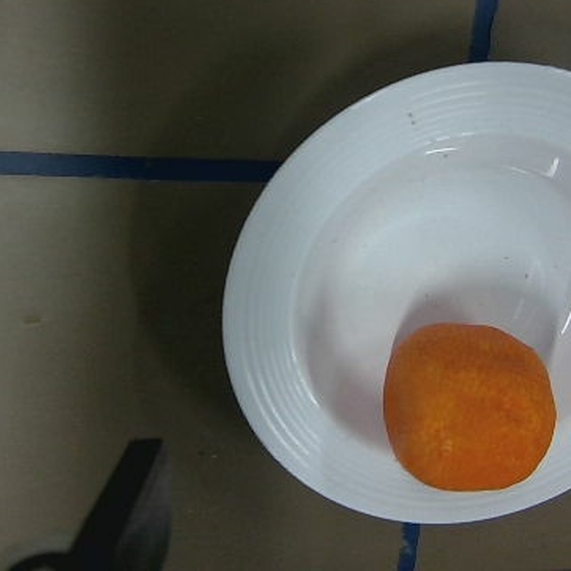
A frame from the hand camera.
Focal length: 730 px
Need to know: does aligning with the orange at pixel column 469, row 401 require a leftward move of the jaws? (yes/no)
No.
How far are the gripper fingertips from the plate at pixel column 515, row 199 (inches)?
Roughly 7.5 inches.
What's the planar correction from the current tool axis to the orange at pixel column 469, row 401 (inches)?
You'd move 1.7 inches to the right and 1.6 inches down.
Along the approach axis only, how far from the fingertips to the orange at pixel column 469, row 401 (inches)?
Estimated 5.2 inches.
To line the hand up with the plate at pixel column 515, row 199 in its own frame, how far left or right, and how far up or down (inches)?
To line the gripper up with the plate at pixel column 515, row 199 in its own frame, it should move 2.8 inches to the right and 1.4 inches up.
